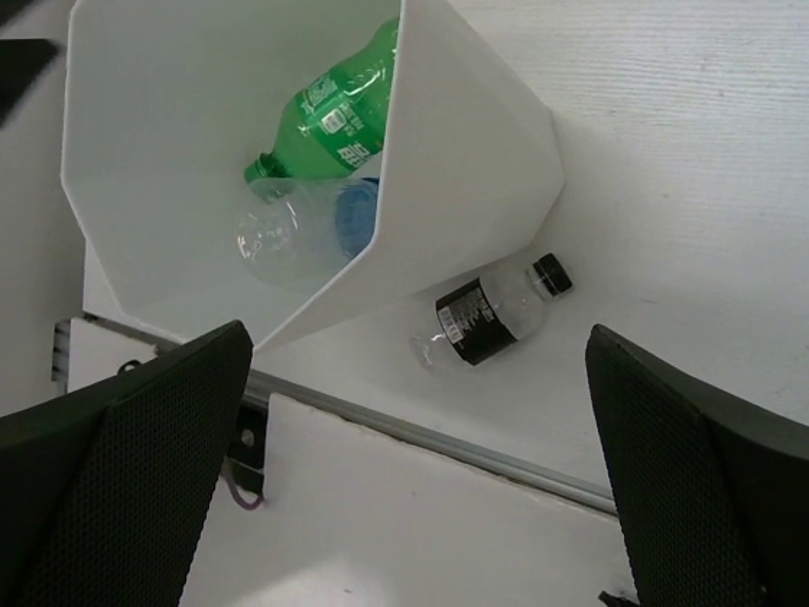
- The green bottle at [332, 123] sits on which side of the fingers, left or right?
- left
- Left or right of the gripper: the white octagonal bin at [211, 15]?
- left
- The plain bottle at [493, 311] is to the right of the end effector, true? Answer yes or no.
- yes
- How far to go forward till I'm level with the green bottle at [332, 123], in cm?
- 20.6cm
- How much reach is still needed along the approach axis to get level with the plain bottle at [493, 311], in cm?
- 16.5cm
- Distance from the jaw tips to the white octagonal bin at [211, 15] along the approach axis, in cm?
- 23.2cm
